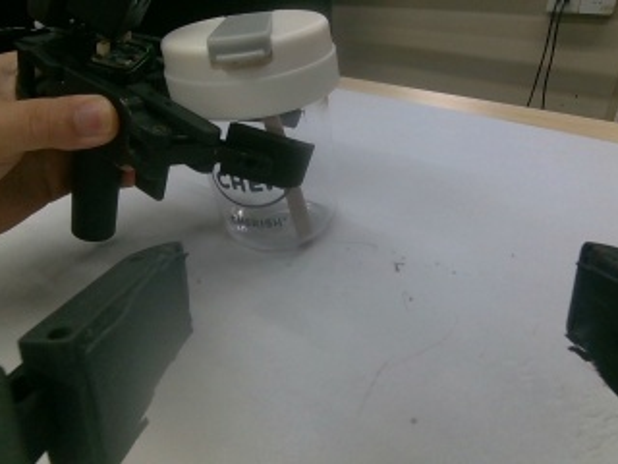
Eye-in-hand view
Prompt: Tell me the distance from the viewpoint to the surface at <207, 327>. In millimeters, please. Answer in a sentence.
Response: It's roughly 202mm from the lens.

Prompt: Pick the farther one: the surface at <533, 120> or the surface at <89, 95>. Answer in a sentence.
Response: The surface at <533, 120> is the more distant one.

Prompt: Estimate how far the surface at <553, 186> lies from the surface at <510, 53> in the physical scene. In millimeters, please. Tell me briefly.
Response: Roughly 1257mm in a straight line.

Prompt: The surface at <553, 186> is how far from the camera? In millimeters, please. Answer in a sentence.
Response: The depth is 272mm.

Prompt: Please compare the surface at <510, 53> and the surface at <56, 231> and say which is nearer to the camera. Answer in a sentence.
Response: The surface at <56, 231> is nearer.

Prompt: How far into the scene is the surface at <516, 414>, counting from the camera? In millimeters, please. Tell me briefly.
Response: 150mm from the camera.

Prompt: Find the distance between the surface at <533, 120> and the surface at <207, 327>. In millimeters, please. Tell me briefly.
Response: 387mm or so.

